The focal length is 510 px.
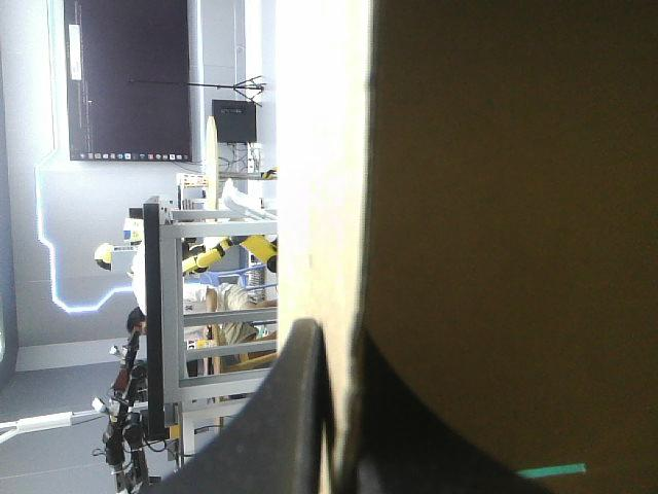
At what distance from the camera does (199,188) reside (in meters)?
1.85

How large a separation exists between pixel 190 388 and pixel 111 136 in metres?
1.49

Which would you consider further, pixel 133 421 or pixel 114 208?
pixel 114 208

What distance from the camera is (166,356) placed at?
3.512 ft

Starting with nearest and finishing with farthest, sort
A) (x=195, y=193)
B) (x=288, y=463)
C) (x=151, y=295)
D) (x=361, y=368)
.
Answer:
(x=288, y=463) → (x=361, y=368) → (x=151, y=295) → (x=195, y=193)

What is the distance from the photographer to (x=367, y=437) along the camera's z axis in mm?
70

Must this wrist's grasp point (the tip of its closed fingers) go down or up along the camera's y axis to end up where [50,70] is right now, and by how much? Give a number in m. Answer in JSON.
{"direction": "up", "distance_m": 0.655}

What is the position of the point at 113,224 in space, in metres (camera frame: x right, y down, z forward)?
(-0.950, 0.014, 2.301)

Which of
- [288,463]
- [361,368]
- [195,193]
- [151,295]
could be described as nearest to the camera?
[288,463]

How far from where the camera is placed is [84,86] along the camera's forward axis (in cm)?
218.1

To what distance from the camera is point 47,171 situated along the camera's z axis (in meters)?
2.16

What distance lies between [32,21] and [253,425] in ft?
8.02

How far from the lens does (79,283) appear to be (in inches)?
91.38

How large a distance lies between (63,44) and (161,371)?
1673 mm

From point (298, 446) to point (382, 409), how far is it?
0.052 feet

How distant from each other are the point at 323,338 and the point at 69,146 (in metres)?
2.36

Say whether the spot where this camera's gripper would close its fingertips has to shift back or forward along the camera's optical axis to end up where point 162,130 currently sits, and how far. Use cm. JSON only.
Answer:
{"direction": "forward", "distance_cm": 220.2}

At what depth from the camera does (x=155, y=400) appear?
1069 mm

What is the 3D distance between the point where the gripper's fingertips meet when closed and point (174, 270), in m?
1.00

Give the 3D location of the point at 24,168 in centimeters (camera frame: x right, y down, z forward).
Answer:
(-125.3, -22.3, 214.2)

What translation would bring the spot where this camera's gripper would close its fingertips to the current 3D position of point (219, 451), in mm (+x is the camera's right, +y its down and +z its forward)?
(-16, -1, -52)

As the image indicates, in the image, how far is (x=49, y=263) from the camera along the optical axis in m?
2.25

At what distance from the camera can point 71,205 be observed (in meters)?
2.22

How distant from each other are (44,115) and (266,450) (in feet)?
7.91

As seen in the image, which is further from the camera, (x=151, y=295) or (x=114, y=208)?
(x=114, y=208)

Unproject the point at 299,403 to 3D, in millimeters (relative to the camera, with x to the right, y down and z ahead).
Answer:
(-4, 29, 80)

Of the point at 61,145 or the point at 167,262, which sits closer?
the point at 167,262
